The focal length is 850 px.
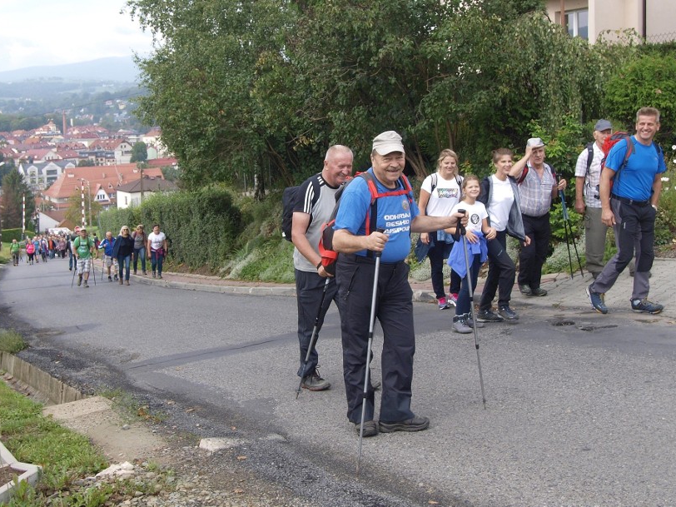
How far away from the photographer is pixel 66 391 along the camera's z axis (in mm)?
8699

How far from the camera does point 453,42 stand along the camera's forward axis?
53.6 ft

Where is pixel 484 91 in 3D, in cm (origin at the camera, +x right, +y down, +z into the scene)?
(279, -309, 1628)

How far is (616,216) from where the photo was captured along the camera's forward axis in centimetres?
882

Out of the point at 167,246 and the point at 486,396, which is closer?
the point at 486,396

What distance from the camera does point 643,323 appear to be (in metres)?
8.74

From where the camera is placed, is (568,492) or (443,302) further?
(443,302)

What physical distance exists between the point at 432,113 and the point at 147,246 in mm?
14868

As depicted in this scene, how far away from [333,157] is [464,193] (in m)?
2.89

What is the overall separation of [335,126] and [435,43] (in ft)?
10.7

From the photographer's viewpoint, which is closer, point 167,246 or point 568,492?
point 568,492

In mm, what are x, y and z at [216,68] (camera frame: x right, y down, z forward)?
(-3233, -4933, 22773)

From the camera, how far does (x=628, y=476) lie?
4.78m

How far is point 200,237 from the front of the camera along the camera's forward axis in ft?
95.7

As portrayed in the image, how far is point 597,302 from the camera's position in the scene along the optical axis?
9348 mm

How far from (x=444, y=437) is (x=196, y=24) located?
822 inches

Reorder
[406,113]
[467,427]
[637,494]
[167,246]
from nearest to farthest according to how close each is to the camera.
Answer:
[637,494], [467,427], [406,113], [167,246]

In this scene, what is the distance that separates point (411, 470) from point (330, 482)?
497mm

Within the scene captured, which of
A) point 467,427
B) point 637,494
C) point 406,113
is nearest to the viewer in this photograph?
point 637,494

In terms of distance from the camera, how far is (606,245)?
12.5m

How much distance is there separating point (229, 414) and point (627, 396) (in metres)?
3.10

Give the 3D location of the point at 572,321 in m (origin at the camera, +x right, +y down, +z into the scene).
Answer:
(2.52, 0.74, 9.16)

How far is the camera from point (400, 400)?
5.87 meters
